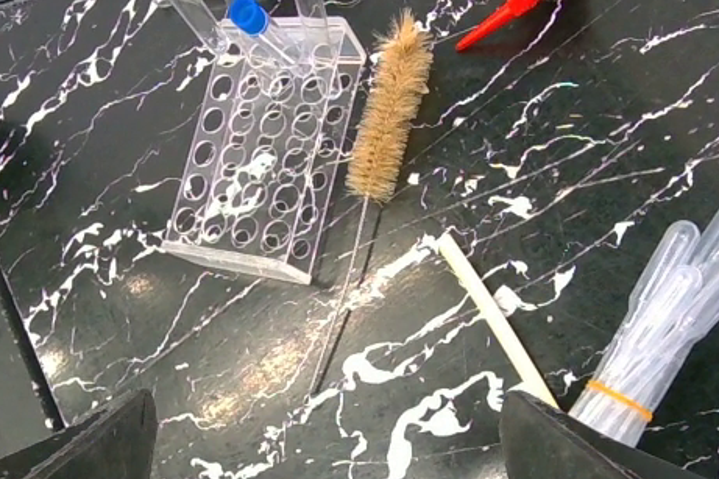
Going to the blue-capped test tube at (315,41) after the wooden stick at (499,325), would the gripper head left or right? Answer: left
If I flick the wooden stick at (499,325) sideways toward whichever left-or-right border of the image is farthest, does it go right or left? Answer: left
